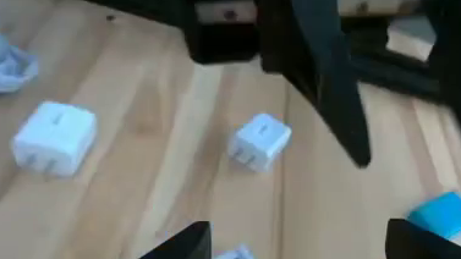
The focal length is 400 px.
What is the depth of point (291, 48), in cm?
16.7
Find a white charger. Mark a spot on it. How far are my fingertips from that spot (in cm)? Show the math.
Where the fingertips would meet: at (310, 241), depth: about 10.9 cm
White charger: at (56, 134), depth: about 26.9 cm
Forward = object depth - fingertip depth = 26.9 - 10.9 = 16.0 cm
Right of the fingertips: about -15.6 cm
Down from the fingertips: about -4.4 cm
Distance = sqrt(forward^2 + right^2 + down^2) = sqrt(16.0^2 + (-15.6)^2 + (-4.4)^2) = 22.8 cm
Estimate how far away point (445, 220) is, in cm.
34.1
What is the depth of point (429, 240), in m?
0.089
